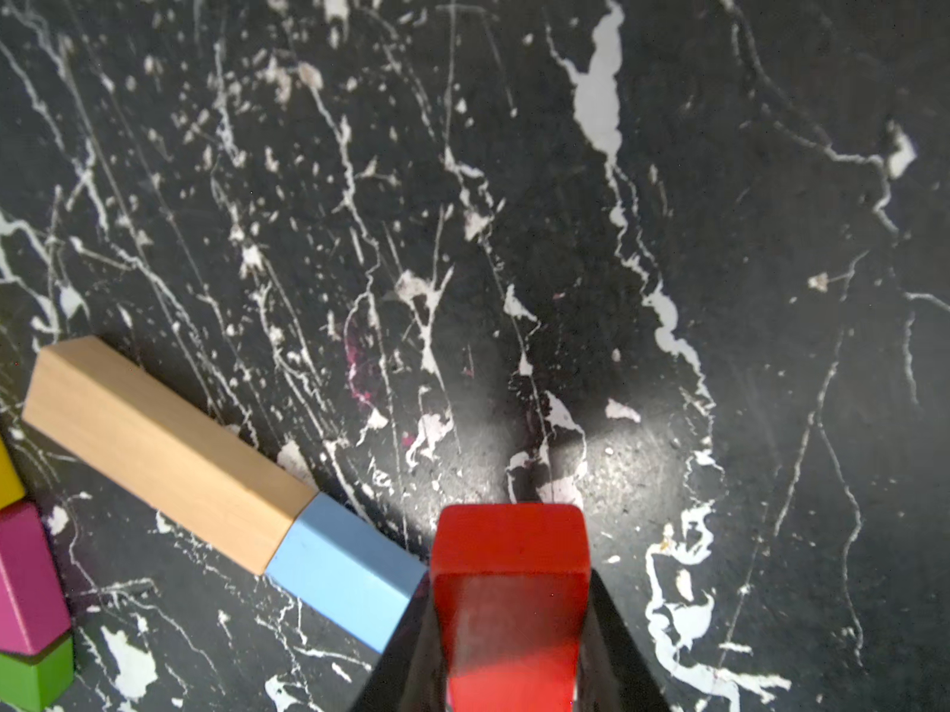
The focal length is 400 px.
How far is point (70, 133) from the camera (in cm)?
11.4
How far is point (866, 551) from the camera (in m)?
0.125
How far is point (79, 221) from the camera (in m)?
0.122
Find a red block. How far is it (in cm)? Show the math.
Location: (508, 552)
Edges: (435, 607), (586, 607)
Span in pixels = 586 − 435 = 151 px
Physical span ≈ 2.8 cm
Depth = focal length × physical span ÷ span in pixels = 400 × 2.8 ÷ 151 = 7.4 cm
